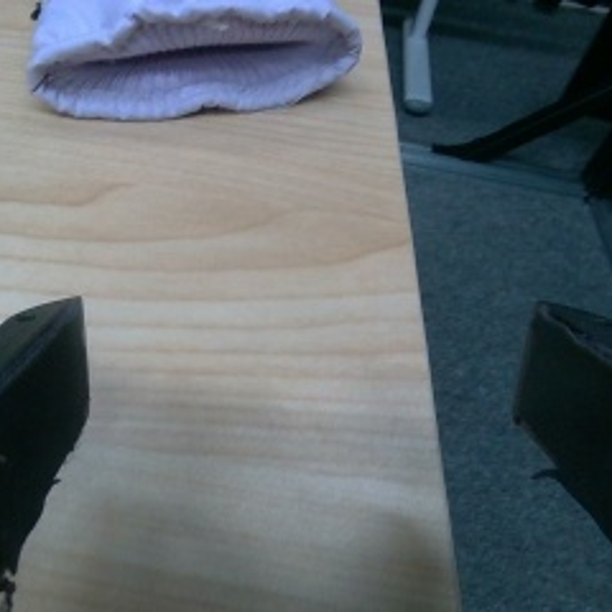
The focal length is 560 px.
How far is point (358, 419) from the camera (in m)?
0.129
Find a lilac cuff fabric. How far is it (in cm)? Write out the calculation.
Pixel: (141, 59)
Opposite edges: (31, 59), (358, 59)
Size in pixels = 358 - 31 = 327 px
Actual size ≈ 11.5 cm
Depth = focal length * actual size / size in pixels = 560 * 11.5 / 327 = 19.7 cm
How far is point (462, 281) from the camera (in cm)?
103.0
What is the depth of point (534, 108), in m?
1.473
